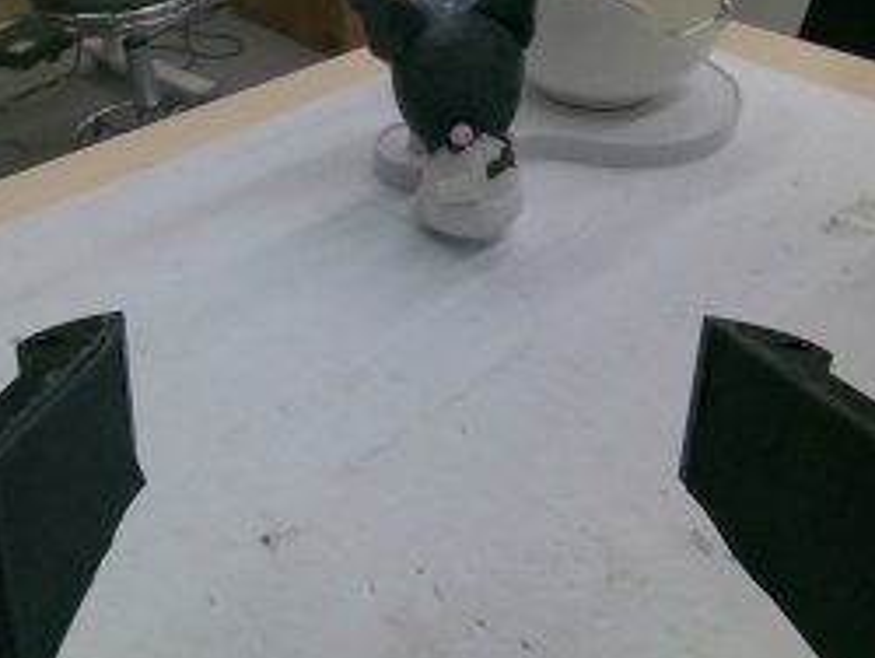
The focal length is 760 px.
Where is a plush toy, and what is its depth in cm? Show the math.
Location: (453, 50)
Opposite edges: (448, 15), (485, 236)
Size in pixels = sqrt((485 - 448)^2 + (236 - 15)^2) = 224 px
Physical size ≈ 10.1 cm
Distance from the camera = focal length * physical size / size in pixels = 760 * 10.1 / 224 = 34.3 cm
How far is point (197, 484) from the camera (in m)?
0.276
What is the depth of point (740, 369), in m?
0.091
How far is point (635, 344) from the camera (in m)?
0.326
